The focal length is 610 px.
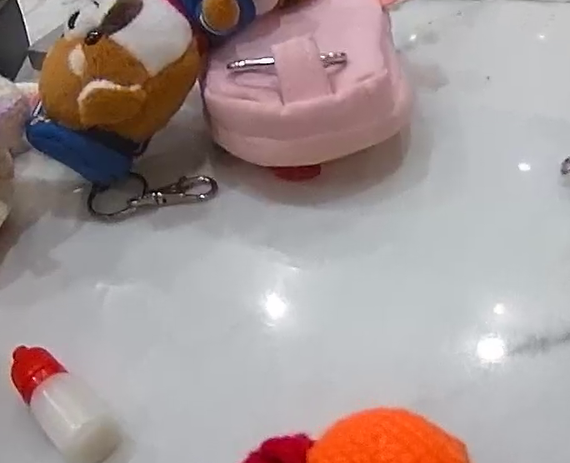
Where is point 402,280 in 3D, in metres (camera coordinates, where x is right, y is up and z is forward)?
(0.040, -0.016, 0.209)

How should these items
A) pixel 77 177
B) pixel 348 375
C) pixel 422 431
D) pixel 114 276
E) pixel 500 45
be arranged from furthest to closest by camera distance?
pixel 500 45 > pixel 77 177 > pixel 114 276 > pixel 348 375 > pixel 422 431

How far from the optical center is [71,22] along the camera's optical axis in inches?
9.09

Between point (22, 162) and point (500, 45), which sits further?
point (500, 45)

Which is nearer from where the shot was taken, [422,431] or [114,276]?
[422,431]

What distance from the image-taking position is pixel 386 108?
22.4cm

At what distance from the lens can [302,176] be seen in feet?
0.826

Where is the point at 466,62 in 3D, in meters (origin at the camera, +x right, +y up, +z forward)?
(0.091, 0.091, 0.311)

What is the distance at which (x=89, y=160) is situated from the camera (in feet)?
0.765

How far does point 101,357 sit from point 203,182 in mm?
86

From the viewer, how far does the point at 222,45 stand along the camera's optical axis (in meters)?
0.252

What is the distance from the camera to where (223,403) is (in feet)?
0.602

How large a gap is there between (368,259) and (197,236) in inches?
2.61

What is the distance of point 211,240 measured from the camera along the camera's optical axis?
0.770 ft

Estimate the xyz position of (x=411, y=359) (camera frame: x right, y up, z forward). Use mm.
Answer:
(38, -39, 186)

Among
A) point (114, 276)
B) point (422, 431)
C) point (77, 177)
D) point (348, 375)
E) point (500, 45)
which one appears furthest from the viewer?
point (500, 45)

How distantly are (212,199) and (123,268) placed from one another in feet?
0.149

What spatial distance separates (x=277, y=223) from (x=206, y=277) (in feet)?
0.115

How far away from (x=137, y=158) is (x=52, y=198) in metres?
0.042

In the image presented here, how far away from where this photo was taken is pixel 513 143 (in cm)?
25.8

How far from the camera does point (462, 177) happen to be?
0.244 metres

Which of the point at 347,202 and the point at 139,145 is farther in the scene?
the point at 139,145

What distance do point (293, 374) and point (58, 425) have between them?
73 mm
